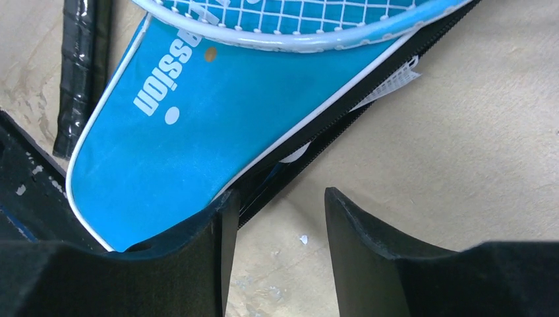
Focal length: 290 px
If the gripper pushed the black racket handle seen at column 82, row 73 sideways away from itself, which way would the black racket handle seen at column 82, row 73 slide, right or left, from the camera's view?
Answer:
left
From the camera's perspective, if the gripper moves sideways to knock the black racket handle seen at column 82, row 73 aside, is the gripper side closest to the black racket handle seen at column 82, row 73 its left or right?
Answer:
left
